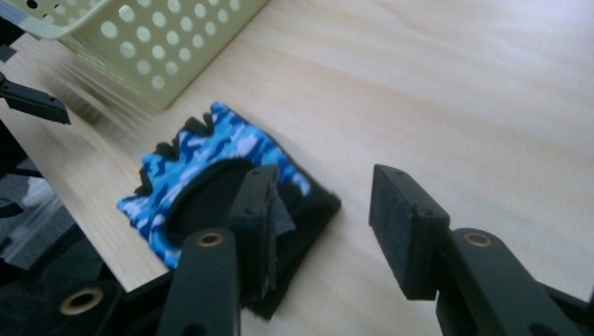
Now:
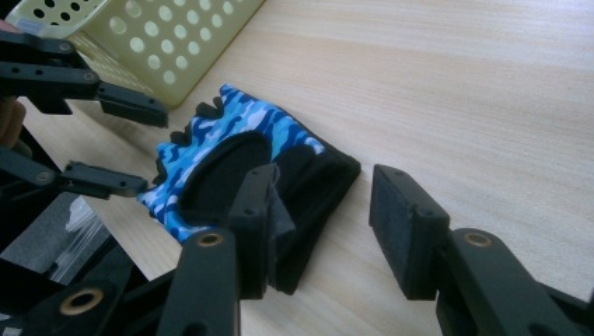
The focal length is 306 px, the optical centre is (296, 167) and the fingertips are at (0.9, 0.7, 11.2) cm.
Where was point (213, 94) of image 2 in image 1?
[203, 107]
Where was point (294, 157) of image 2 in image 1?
[282, 190]
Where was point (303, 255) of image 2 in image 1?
[282, 285]
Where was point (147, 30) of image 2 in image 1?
[139, 34]
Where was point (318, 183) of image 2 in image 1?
[303, 220]
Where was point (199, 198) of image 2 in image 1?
[186, 221]
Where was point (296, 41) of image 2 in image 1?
[287, 60]
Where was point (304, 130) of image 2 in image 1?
[292, 165]
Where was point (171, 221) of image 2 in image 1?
[157, 243]
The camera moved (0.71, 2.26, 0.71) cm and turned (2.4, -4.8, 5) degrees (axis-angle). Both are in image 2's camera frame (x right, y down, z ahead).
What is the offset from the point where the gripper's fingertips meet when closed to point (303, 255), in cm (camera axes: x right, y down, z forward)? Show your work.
Match in image 1: (282, 285)
Lens distortion: small
Corrected for the turn = (282, 285) rotated by (-2.4, 4.8, -5) degrees = (319, 300)
Disparity in y = 300 - 255 = 45 px
Pixels from centre = 300 - 167 = 133 px
Depth = (focal length * move down - pixels from centre * move ahead) / disparity = (306 * 2.26 - 133 * 0.71) / 45 = (691.56 - 94.43) / 45 = 597.13 / 45 = 13.3 cm
Right of the camera = (x - centre x) * depth / focal length = (303 - 296) * 13.3 / 306 = 0.3 cm
Down from the camera = (y - centre y) * depth / focal length = (255 - 167) * 13.3 / 306 = 3.8 cm
Offset = (right, down, depth) - fingertips = (0.3, 3.8, 13.3) - (0.9, 0.7, 11.2) = (-0.6, 3.1, 2.1) cm
Between the fingers? no
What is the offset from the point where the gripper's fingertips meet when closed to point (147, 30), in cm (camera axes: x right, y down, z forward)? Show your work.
Match in image 1: (139, 34)
Lens distortion: small
Corrected for the turn = (139, 34) rotated by (-2.4, 4.8, -5) degrees = (163, 66)
Disparity in y = 66 - 30 = 36 px
Pixels from centre = 66 - 167 = -101 px
Depth = (focal length * move down - pixels from centre * move ahead) / disparity = (306 * 2.26 - (-101) * 0.71) / 36 = (691.56 - (-71.71)) / 36 = 763.27 / 36 = 21.2 cm
Right of the camera ~ -10.4 cm
Down from the camera ~ -9.7 cm
Offset = (right, down, depth) - fingertips = (-10.4, -9.7, 21.2) - (0.9, 0.7, 11.2) = (-11.3, -10.4, 10.0) cm
Between the fingers? no
